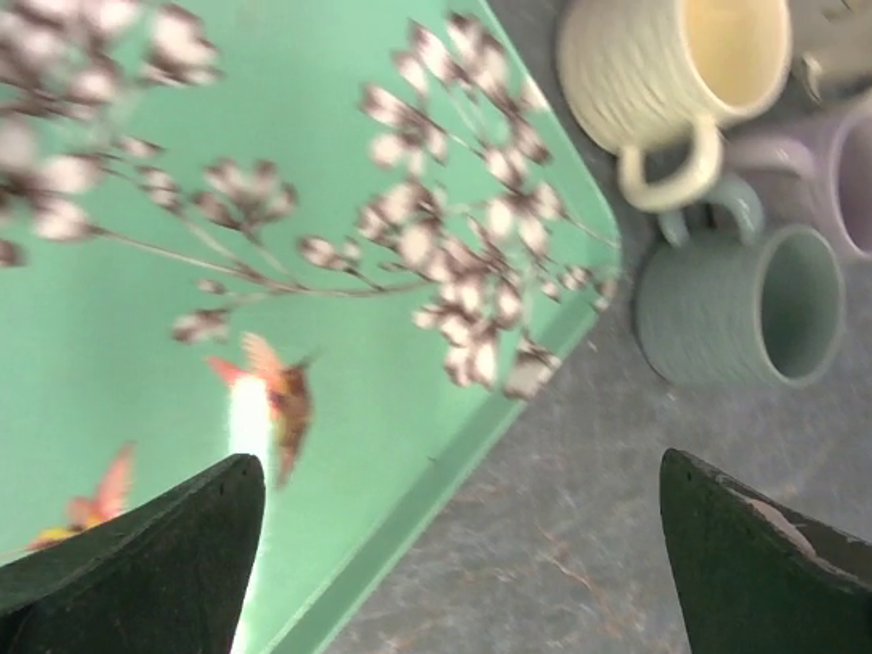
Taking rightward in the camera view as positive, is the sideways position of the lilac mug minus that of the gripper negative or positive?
positive
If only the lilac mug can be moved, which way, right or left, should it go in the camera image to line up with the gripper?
left
